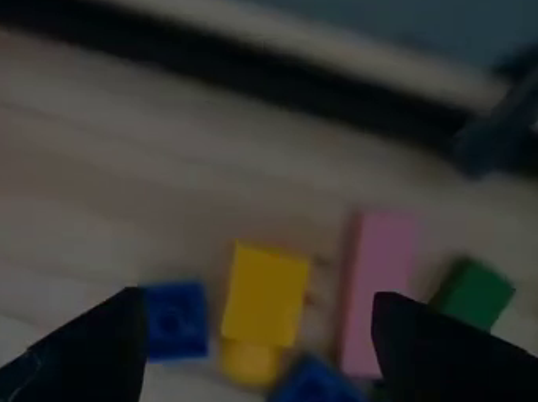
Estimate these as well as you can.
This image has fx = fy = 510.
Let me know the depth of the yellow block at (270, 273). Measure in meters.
Around 0.207 m
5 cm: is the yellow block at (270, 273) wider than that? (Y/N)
N
